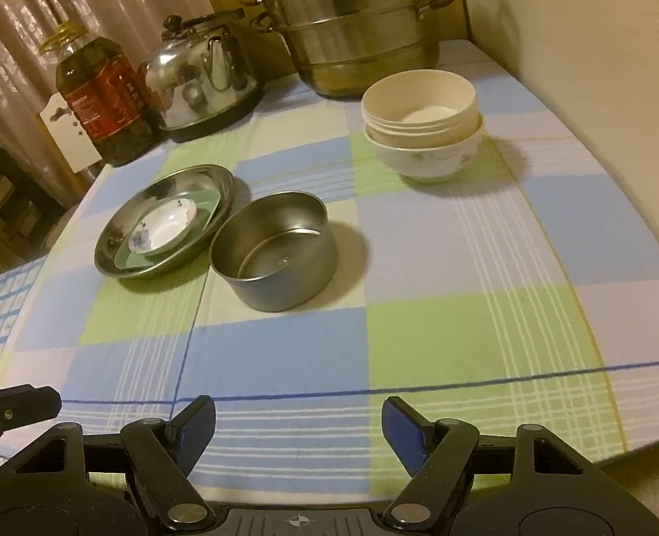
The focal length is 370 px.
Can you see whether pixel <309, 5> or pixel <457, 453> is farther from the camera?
Pixel <309, 5> lies farther out.
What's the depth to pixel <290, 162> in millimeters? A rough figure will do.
It's about 513 millimeters away.
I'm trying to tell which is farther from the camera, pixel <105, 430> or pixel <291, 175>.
Pixel <291, 175> sits farther back.
